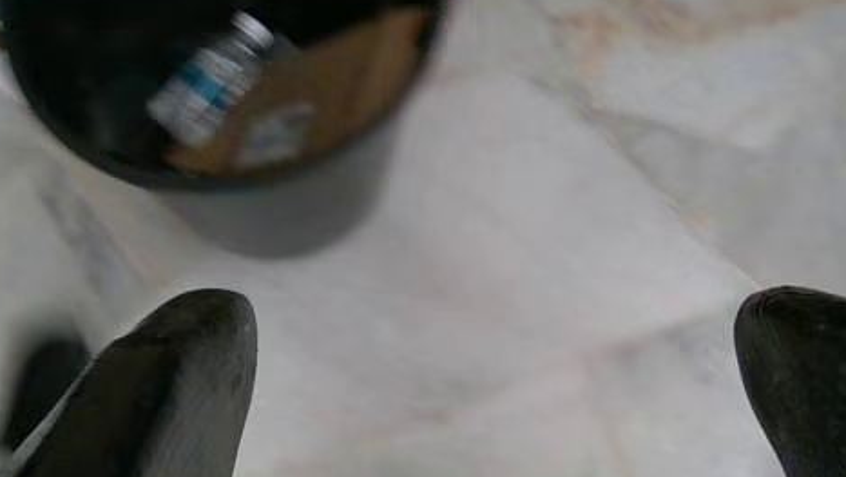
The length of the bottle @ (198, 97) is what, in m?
close to 0.133 metres

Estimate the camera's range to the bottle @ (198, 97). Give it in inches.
Around 27.3 inches.

